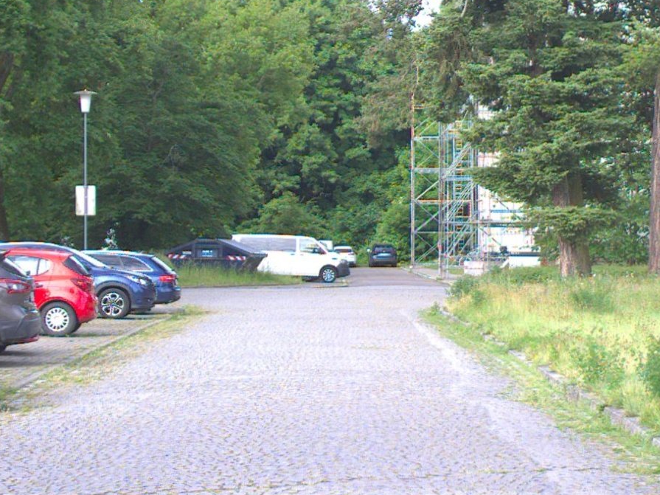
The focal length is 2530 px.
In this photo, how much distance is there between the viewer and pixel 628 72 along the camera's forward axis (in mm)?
64430

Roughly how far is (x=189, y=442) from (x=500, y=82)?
151 ft

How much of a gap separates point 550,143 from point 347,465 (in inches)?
1910

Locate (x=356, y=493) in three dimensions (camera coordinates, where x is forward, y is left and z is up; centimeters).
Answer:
(1541, -16, -149)

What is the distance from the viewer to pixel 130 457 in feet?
59.5

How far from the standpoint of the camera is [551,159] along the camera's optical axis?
213ft

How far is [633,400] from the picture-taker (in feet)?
77.1

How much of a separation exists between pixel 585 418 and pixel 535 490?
762 centimetres

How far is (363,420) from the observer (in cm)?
2163

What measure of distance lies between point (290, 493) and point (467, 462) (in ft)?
8.80

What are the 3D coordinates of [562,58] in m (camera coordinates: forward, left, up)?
(65.48, -6.02, 4.86)

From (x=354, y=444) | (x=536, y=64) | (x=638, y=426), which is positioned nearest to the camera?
(x=354, y=444)

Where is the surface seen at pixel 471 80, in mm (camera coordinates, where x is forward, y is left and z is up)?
(66835, -3753, 4393)

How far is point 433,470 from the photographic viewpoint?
17.2m

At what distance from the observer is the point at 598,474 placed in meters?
17.3

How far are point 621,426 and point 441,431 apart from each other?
227 centimetres

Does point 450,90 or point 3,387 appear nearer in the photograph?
point 3,387

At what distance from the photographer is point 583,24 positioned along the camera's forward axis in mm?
64932

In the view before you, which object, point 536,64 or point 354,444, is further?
point 536,64

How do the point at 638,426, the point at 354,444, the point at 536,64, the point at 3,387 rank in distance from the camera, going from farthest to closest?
the point at 536,64, the point at 3,387, the point at 638,426, the point at 354,444

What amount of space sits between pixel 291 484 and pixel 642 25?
5051cm

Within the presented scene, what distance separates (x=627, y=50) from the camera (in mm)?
65178
